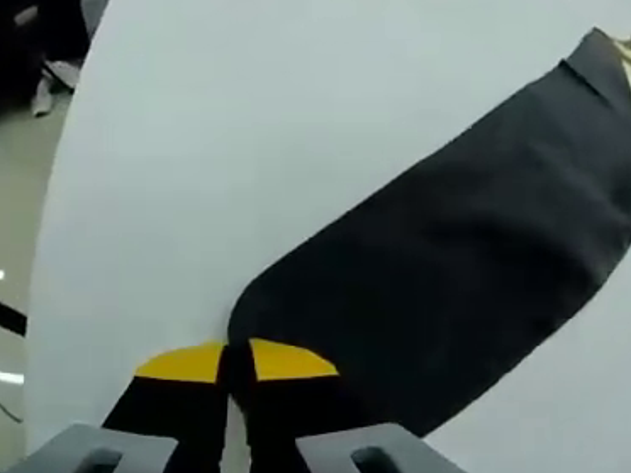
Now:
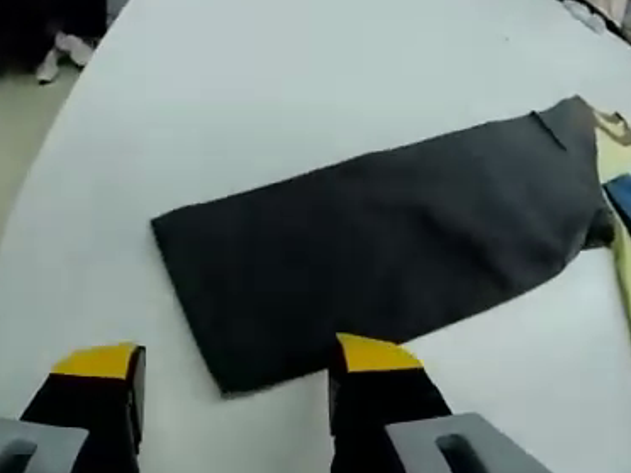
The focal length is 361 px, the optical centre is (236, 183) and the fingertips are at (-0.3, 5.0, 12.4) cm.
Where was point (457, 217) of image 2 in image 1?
[521, 220]
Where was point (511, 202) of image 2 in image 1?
[569, 183]
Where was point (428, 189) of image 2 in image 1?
[482, 192]
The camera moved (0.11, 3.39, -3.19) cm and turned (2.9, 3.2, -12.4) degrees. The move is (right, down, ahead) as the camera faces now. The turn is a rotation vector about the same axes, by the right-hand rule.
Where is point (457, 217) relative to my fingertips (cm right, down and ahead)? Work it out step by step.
Same point in image 1: (521, 220)
Lens distortion: too large to triangulate
Depth by eye: about 16.5 cm
Right of the camera: about 11.7 cm
Down from the camera: about 1.8 cm
From the fingertips = (right, down, depth) - fingertips = (11.7, 1.8, 16.5) - (-0.3, 5.0, 12.4) = (12.0, -3.2, 4.1) cm
Would the fingertips close on that exact spot? no
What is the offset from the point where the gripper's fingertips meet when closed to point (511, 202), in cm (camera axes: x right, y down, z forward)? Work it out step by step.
Same point in image 1: (569, 183)
Lens distortion: too large to triangulate
Depth by eye: about 17.6 cm
Right of the camera: about 17.1 cm
Down from the camera: about 1.2 cm
From the fingertips = (right, down, depth) - fingertips = (17.1, 1.2, 17.6) - (-0.3, 5.0, 12.4) = (17.4, -3.8, 5.2) cm
Would the fingertips close on that exact spot? no
